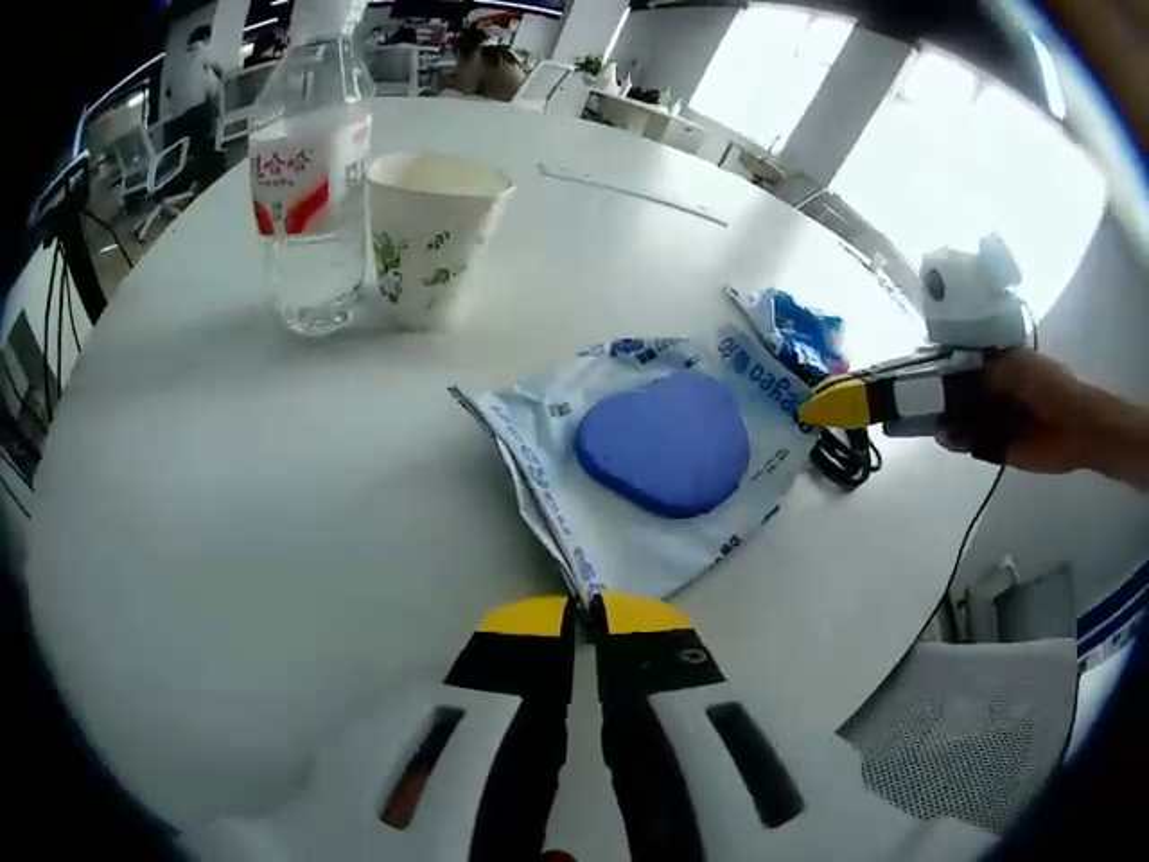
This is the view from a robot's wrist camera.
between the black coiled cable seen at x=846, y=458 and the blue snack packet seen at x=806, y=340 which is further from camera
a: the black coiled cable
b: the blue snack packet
b
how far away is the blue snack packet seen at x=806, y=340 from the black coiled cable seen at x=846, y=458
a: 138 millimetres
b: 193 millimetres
a
